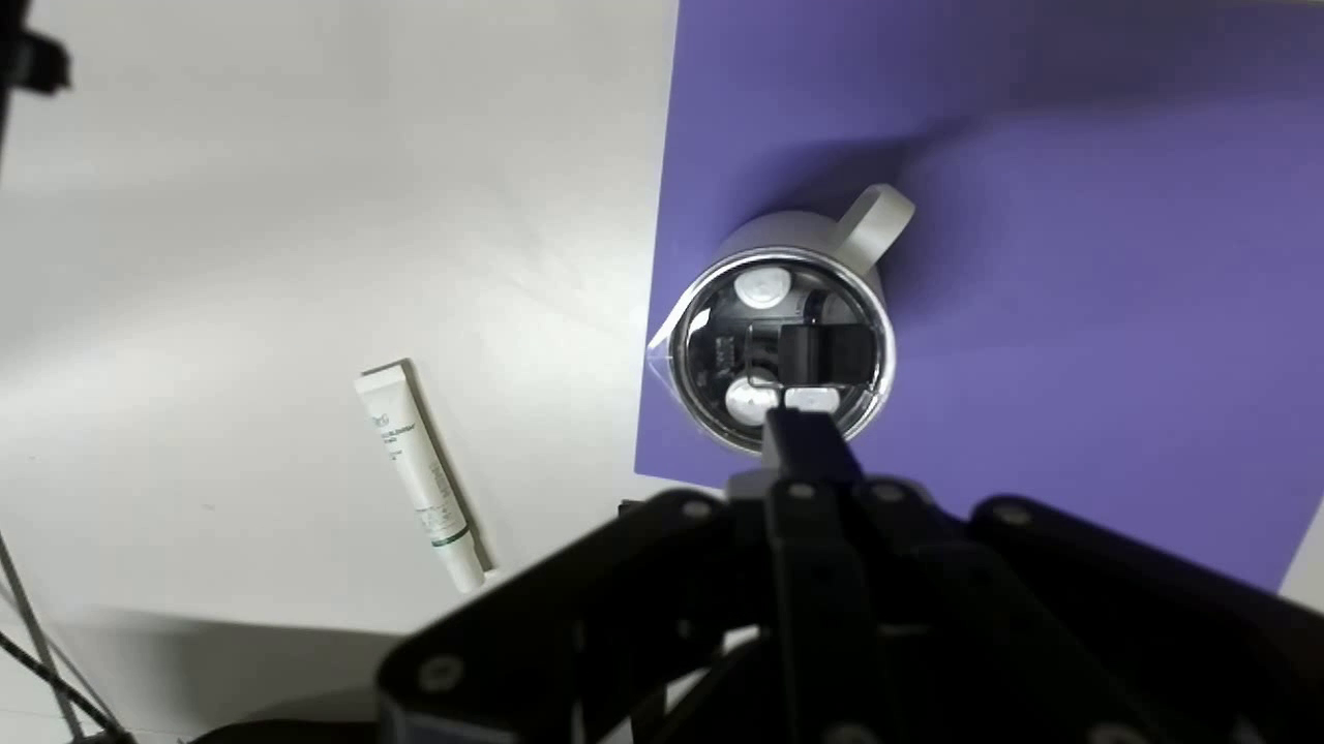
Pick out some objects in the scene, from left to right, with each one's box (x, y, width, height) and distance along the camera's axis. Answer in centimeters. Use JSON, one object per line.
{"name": "white tube", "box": [355, 365, 129, 228], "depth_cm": 43.3}
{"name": "purple paper sheet", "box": [636, 0, 688, 589], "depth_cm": 34.7}
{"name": "white mug", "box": [650, 184, 264, 269], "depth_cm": 27.8}

